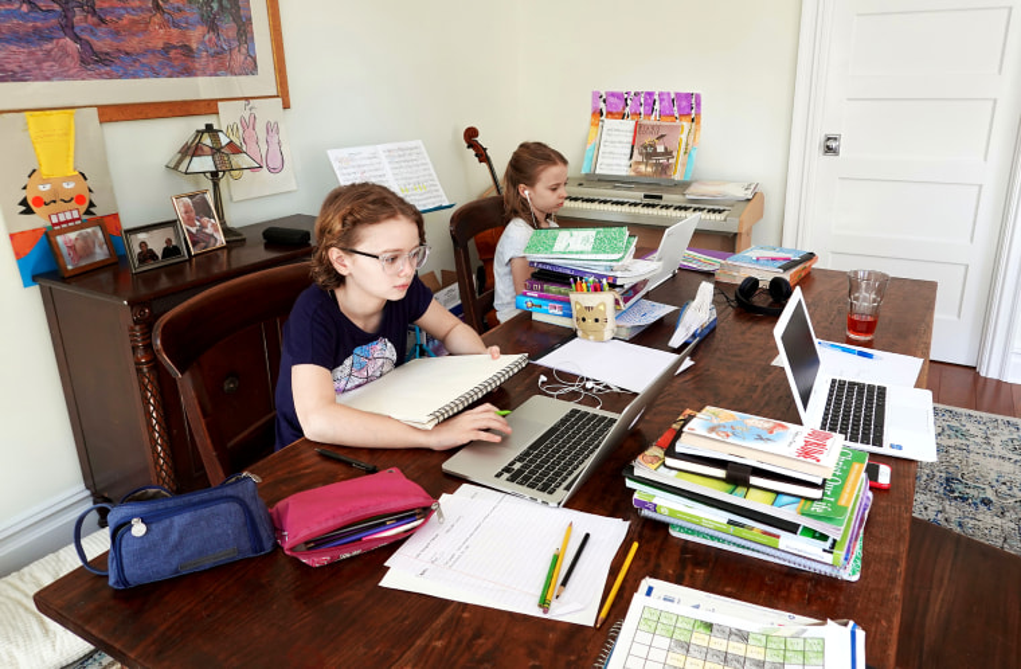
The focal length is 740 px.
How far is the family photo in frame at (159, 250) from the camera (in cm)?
207.0
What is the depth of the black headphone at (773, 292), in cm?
197.9
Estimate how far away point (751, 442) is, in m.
1.042
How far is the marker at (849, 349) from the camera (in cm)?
166.7
